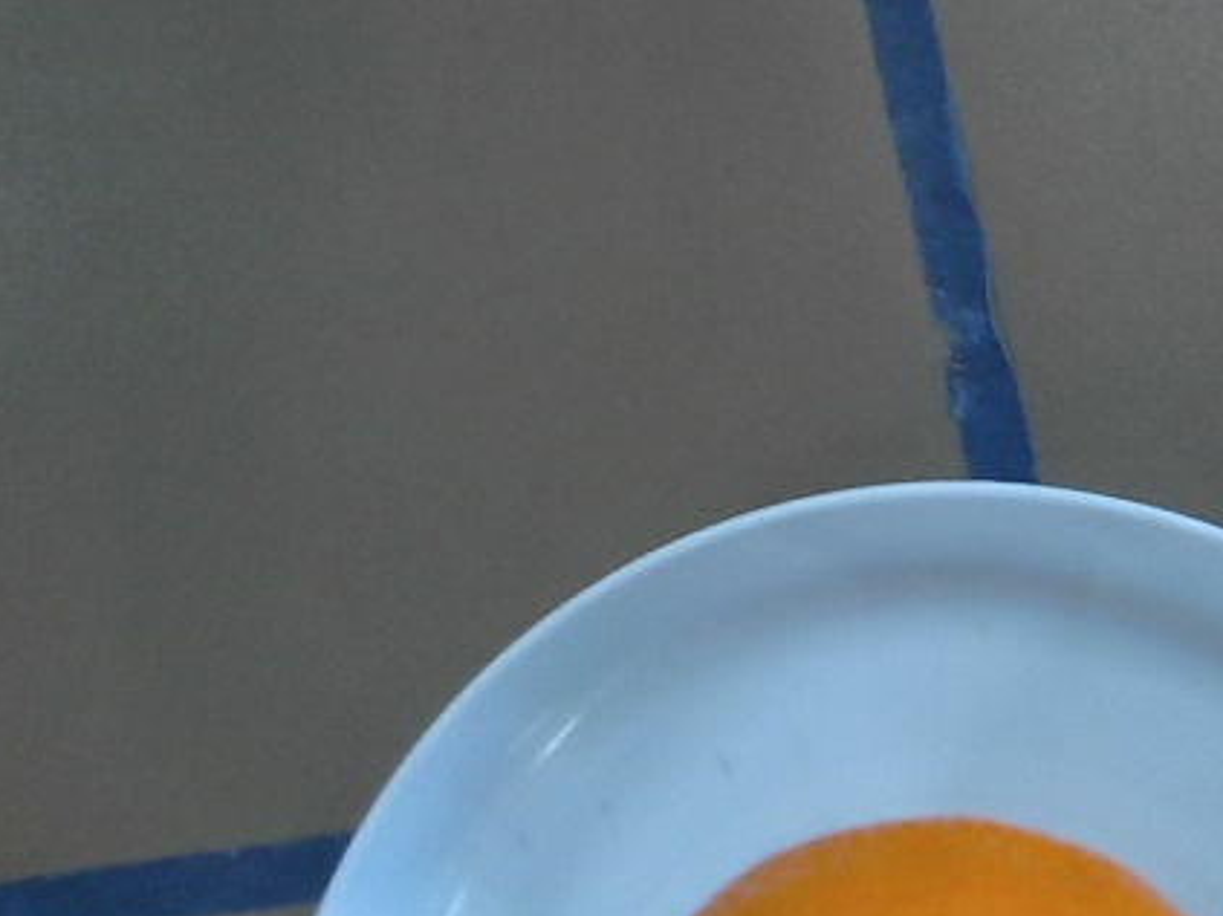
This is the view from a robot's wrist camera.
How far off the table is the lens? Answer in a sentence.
The camera is 193 mm above the table.

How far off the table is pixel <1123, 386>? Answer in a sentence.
Measured up from the table, pixel <1123, 386> is at 0 mm.

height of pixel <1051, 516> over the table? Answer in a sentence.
Measured up from the table, pixel <1051, 516> is at 19 mm.

